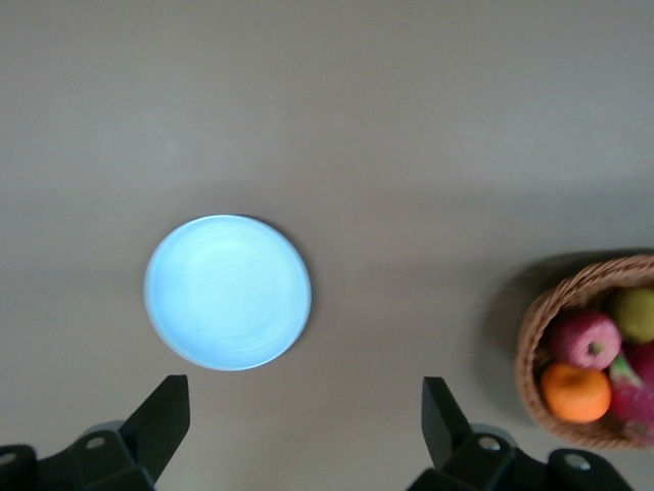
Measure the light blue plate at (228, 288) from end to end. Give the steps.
Actual size ≈ 20.3 cm
Endpoints: (144, 292), (310, 292)
Apparent size = 310 − 144 = 166 px
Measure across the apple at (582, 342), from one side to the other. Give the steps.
Actual size ≈ 6.6 cm
Endpoints: (575, 364), (593, 309)
Apparent size = √((593 − 575)² + (364 − 309)²) = 58 px
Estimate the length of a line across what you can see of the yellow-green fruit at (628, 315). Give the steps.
Actual size ≈ 6.4 cm
Endpoints: (628, 288), (628, 341)
Apparent size = 341 − 288 = 53 px
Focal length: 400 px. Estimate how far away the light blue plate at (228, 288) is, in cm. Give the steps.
Depth = focal length × actual size / apparent size = 400 × 20.3 / 166 = 48.9 cm
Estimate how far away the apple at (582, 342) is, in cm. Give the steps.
Depth = focal length × actual size / apparent size = 400 × 6.6 / 58 = 45.5 cm
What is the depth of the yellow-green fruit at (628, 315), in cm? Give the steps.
Depth = focal length × actual size / apparent size = 400 × 6.4 / 53 = 48.3 cm
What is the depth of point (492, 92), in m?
0.462
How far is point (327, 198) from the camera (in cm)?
48.6
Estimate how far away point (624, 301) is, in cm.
47.6
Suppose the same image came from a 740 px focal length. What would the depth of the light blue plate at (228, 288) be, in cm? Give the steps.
Depth = focal length × actual size / apparent size = 740 × 20.3 / 166 = 90.5 cm
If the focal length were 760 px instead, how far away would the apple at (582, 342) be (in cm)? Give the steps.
Depth = focal length × actual size / apparent size = 760 × 6.6 / 58 = 86.5 cm
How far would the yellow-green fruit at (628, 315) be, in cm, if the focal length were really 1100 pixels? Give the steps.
Depth = focal length × actual size / apparent size = 1100 × 6.4 / 53 = 132.8 cm
